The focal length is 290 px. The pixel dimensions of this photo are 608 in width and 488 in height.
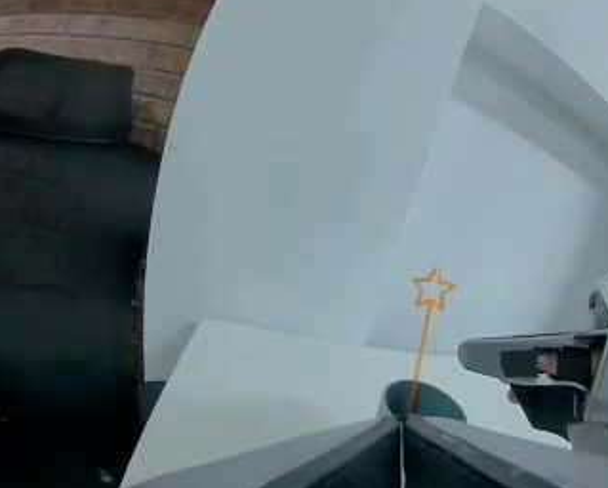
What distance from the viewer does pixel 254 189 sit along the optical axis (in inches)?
18.57

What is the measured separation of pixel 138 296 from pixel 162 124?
368 mm

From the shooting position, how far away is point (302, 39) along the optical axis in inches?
16.50

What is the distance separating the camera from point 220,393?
13.23 inches

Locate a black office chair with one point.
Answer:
(46,273)

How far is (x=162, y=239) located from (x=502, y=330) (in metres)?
0.920

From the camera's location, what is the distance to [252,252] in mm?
493

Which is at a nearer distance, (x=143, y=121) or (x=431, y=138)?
(x=431, y=138)

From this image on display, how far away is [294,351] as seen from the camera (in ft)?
1.523

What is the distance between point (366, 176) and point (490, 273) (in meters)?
0.507

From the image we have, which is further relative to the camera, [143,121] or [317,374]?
[143,121]

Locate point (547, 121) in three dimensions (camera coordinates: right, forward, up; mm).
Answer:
(637, 582, 371)

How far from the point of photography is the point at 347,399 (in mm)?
366

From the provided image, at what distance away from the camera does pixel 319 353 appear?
472 millimetres

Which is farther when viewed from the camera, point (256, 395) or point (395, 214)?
point (395, 214)

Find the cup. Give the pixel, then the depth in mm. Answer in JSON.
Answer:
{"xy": [437, 403], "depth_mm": 221}

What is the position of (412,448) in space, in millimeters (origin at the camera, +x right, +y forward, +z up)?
(35, 82, -73)

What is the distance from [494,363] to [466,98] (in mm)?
660

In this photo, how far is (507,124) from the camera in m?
0.593
